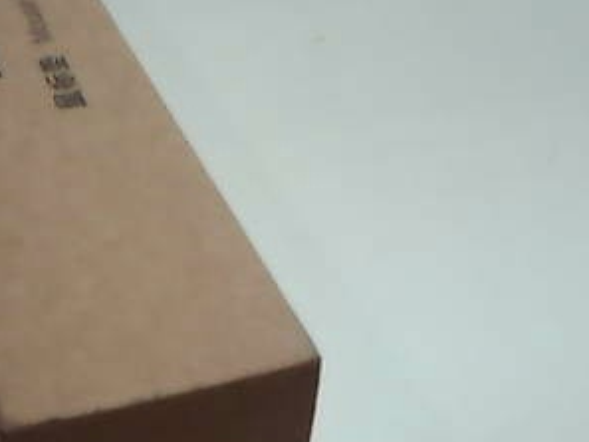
How far is the spot at pixel x=110, y=284 from where the picture was taken?
(A) 18.8 cm
(B) 32.3 cm
A
Any idea how far the spot at pixel x=586, y=429 is from the long tan cardboard box at x=84, y=228?
(A) 25.5 cm
(B) 15.8 cm
B
what is the distance from camera to the spot at pixel x=564, y=179 minus the distance to the long tan cardboard box at x=84, y=228
(A) 10.4 cm
(B) 17.1 cm
B
From the camera, how far is the spot at pixel x=348, y=320?
(A) 28.9 cm
(B) 60.7 cm
A
In this picture, how far from the camera is the spot at pixel x=512, y=28?
(A) 88.6 cm
(B) 47.7 cm
B
Order the spot at pixel x=310, y=387 and the spot at pixel x=586, y=429 by distance to the camera: which is closest?
(A) the spot at pixel x=586, y=429
(B) the spot at pixel x=310, y=387
B
Estimate the distance between the camera and the spot at pixel x=304, y=147.
(A) 20.4 cm
(B) 36.5 cm
B
what is distance between the spot at pixel x=110, y=284 and the spot at pixel x=512, y=28
(A) 34.2 cm
(B) 19.4 cm
A
